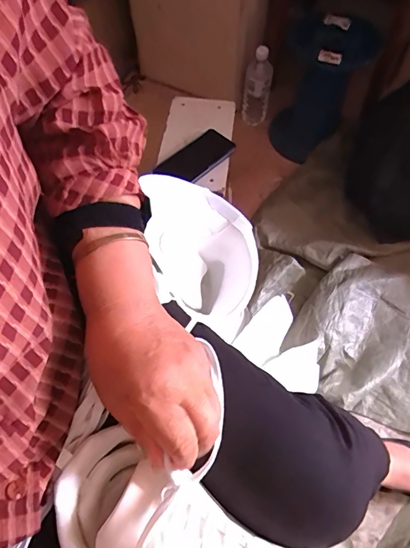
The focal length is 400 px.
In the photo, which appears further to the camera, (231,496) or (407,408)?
(407,408)

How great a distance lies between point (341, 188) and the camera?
0.946 m

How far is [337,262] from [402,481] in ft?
1.468

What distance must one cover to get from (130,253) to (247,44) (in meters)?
0.832

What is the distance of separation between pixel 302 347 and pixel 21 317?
0.559 metres

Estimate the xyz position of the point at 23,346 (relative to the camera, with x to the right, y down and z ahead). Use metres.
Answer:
(-0.111, 0.045, 0.245)

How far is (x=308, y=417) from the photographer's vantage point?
34.9 centimetres

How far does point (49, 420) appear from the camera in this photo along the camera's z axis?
0.295 metres

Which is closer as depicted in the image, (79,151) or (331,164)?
(79,151)

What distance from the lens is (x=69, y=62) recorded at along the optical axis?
281 millimetres

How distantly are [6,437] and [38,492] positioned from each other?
5.9 cm

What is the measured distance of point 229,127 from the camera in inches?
32.74

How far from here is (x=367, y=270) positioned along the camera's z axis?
0.898 meters

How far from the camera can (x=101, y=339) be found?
29.1cm

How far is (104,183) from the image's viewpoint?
309mm

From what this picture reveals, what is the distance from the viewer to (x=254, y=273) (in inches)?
22.16

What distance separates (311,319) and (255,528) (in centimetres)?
55.1

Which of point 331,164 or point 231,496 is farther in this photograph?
point 331,164

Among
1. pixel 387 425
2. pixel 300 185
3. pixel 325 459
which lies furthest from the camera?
pixel 300 185

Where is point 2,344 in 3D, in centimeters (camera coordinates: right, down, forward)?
(-11.5, 4.0, 22.7)

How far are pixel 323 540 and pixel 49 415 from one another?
0.245 meters

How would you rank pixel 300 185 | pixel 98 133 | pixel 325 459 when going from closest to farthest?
pixel 98 133
pixel 325 459
pixel 300 185

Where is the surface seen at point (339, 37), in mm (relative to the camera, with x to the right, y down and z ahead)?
(289, -509, 860)
